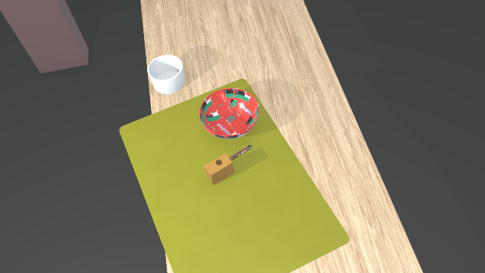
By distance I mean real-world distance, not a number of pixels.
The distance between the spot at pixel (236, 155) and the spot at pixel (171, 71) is 375mm.
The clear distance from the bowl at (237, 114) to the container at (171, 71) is 124mm.
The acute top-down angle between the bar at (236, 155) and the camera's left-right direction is 35 degrees.
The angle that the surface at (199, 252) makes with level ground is 0 degrees.
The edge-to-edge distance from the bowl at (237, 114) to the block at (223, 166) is 45mm.
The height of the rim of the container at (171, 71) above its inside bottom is 61mm.
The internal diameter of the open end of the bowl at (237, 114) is 158mm.
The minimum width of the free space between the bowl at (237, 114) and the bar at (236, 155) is 32mm.
